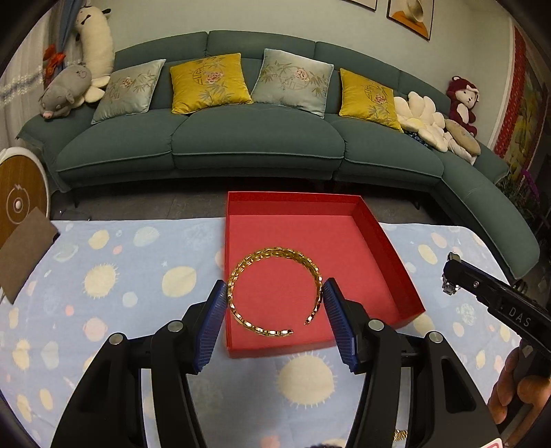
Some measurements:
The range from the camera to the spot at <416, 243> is 37.1 cm.
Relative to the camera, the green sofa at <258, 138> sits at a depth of 74.7 cm.
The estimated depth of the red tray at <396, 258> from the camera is 27.4 cm.
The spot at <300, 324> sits 23.9 cm from the camera.
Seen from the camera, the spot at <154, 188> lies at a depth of 101.7 cm.
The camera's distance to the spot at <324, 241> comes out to 34.4 cm.
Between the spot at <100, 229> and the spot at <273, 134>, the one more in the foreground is the spot at <100, 229>.
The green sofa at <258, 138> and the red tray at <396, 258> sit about 65.9 cm from each other.
